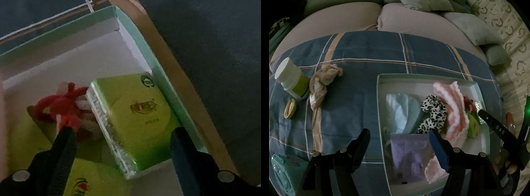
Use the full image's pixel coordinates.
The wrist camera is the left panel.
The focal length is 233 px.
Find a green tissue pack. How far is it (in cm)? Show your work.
Location: (135, 118)
Edge pixels: (103, 134), (168, 103)
Apparent size = √((168 − 103)² + (134 − 103)²) = 72 px
Real size ≈ 4.3 cm
Distance from the camera = focal length × real size ÷ apparent size = 233 × 4.3 ÷ 72 = 13.9 cm
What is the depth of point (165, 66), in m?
0.183
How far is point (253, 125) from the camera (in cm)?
14.9
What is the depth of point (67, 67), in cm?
19.7
